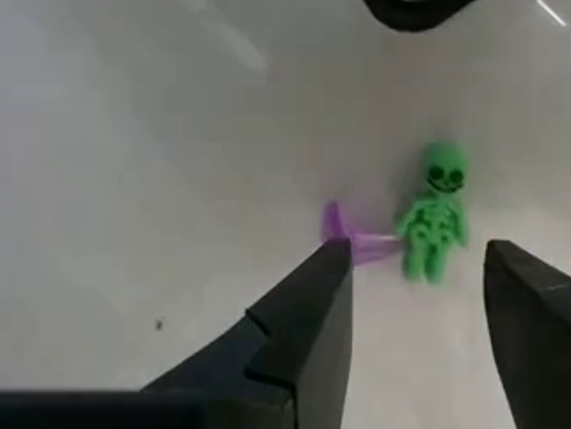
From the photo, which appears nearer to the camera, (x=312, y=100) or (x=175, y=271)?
(x=312, y=100)

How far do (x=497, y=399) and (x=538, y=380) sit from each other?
0.290ft

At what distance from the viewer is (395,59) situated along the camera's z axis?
13.7 cm

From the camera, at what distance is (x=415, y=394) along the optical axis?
6.45 inches

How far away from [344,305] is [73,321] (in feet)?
0.37

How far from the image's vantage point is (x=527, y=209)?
0.14 meters

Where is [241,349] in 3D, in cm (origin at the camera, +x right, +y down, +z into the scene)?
(-0.5, 1.5, 6.8)

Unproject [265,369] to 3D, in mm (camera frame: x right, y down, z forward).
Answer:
(-2, 16, 64)

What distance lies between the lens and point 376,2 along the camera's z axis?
0.08m

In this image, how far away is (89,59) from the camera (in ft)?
0.50

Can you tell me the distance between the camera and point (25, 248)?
17.4 centimetres

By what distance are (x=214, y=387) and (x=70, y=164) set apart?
0.12m

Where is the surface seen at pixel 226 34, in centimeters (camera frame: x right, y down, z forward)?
(-1.4, -4.4, 14.4)

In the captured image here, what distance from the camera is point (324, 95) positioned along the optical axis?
14.3cm

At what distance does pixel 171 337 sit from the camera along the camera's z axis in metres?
0.17

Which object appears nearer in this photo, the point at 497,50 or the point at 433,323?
the point at 497,50

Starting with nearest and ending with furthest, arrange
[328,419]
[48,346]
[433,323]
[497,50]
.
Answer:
[328,419], [497,50], [433,323], [48,346]

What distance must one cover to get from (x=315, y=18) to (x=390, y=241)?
0.06m

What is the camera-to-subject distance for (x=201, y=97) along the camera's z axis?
0.15m

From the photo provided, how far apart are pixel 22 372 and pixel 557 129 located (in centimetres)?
16.7

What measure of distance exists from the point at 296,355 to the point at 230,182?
93mm

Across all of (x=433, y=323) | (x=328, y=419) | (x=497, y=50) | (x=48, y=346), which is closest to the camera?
(x=328, y=419)

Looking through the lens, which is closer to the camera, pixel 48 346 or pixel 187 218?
pixel 187 218
